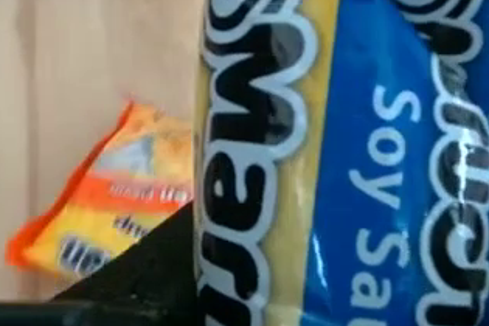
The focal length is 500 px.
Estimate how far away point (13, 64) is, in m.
0.319
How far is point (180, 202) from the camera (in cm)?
25.5
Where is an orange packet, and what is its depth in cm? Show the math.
Position in the image: (106, 211)
Opposite edges: (53, 274), (185, 121)
Span in the image = sqrt((185 - 53)^2 + (274 - 121)^2) = 202 px
Real span: about 10.4 cm
Distance = focal length * real span / span in the image = 500 * 10.4 / 202 = 25.7 cm
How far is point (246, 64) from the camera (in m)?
0.064
